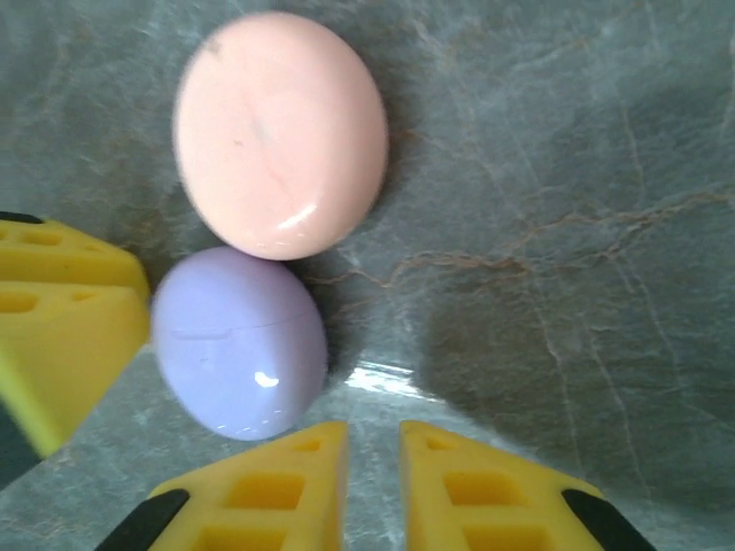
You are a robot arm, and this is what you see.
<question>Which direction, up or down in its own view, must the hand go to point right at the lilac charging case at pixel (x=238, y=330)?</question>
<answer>Shift up.</answer>
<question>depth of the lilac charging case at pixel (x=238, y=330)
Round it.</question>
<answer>The depth is 4 in.</answer>
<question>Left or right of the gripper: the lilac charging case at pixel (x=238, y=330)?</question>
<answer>Left, no doubt.</answer>
